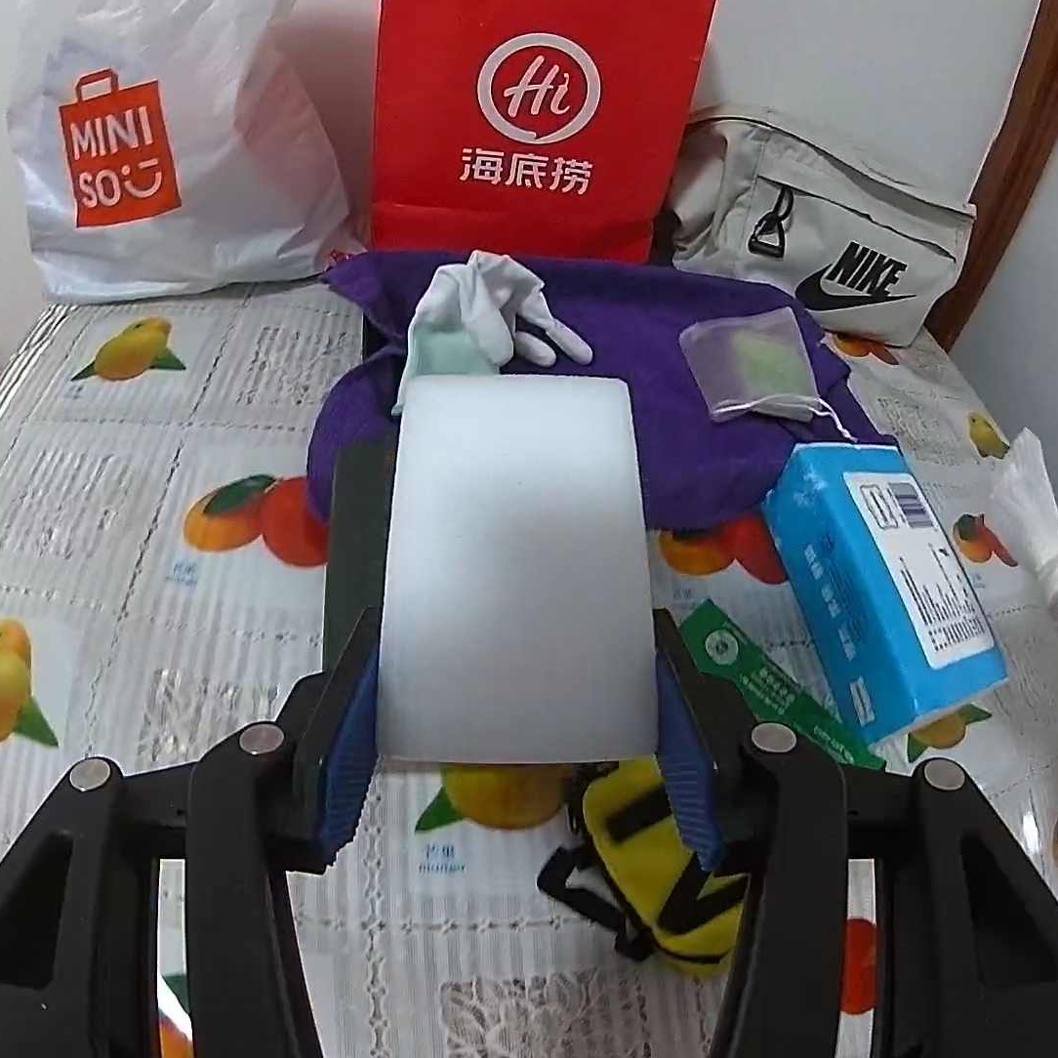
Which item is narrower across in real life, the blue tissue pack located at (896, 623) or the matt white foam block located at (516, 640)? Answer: The matt white foam block
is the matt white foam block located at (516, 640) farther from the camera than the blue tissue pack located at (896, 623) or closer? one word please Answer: Closer
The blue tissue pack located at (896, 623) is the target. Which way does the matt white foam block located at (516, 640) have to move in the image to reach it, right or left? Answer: Right
